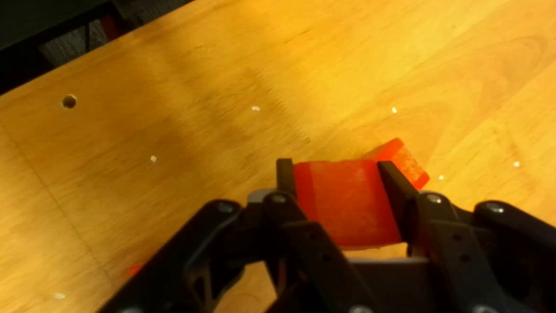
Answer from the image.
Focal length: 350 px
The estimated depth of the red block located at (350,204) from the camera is 0.15 m.
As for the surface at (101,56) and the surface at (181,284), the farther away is the surface at (101,56).
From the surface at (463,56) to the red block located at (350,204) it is 0.25 m.
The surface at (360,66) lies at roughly 0.29 m from the camera.
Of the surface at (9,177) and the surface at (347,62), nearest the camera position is the surface at (9,177).
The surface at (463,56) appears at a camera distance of 0.32 m.
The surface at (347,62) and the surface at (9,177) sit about 0.25 m from each other.
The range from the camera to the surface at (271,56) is 0.27 m.
